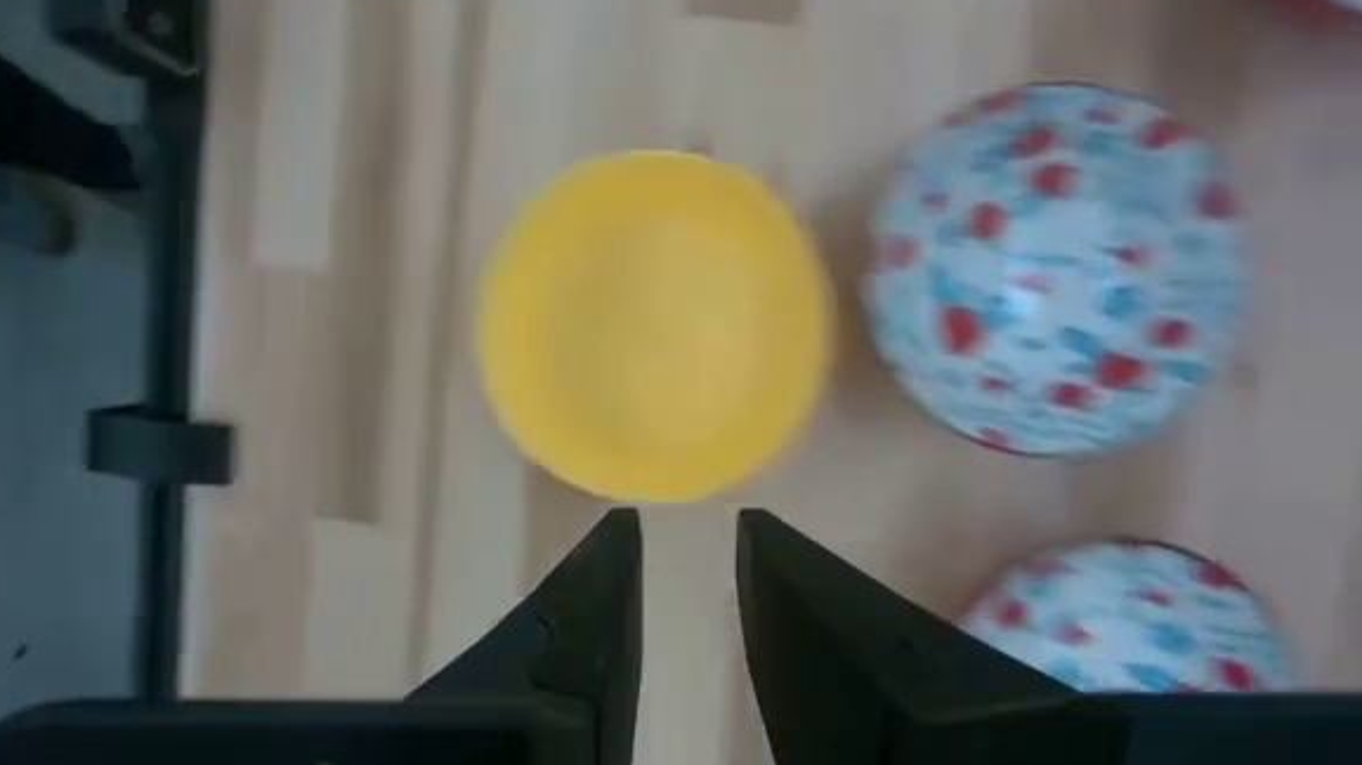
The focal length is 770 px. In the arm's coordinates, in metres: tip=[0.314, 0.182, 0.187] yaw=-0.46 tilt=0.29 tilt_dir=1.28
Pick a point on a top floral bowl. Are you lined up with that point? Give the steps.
Top floral bowl: pixel (1053, 289)
Where the gripper would land: (667, 416)
Error right in the picture ≈ 0.113 m
Error up in the picture ≈ 0.044 m
Picture right, in the arm's axes = (cos(yaw), sin(yaw)) = (cos(-0.46), sin(-0.46)) = (0.896, -0.444)
Picture up, in the arm's axes = (-sin(yaw), cos(yaw)) = (0.444, 0.896)
Move = error right × picture right + error up × picture up = 0.113 × (0.896, -0.444) + 0.044 × (0.444, 0.896) = (0.121, -0.011) m
Goal = tip + move = (0.314, 0.182) + (0.121, -0.011) = (0.435, 0.171) m
Length of the move = √(0.121² + (-0.011)²) = 0.121 m
Lined up (within 0.02 m)? 0.121 ≥ 0.02, so no
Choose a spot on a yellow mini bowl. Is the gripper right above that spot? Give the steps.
Yellow mini bowl: pixel (655, 293)
Where the gripper would land: (667, 416)
Error right in the picture ≈ -0.006 m
Error up in the picture ≈ 0.047 m
Picture right, in the arm's axes = (cos(yaw), sin(yaw)) = (cos(-0.46), sin(-0.46)) = (0.896, -0.444)
Picture up, in the arm's axes = (-sin(yaw), cos(yaw)) = (0.444, 0.896)
Move = error right × picture right + error up × picture up = -0.006 × (0.896, -0.444) + 0.047 × (0.444, 0.896) = (0.015, 0.045) m
Goal = tip + move = (0.314, 0.182) + (0.015, 0.045) = (0.329, 0.227) m
Length of the move = √(0.015² + 0.045²) = 0.047 m
Lined up (within 0.02 m)? 0.047 ≥ 0.02, so no
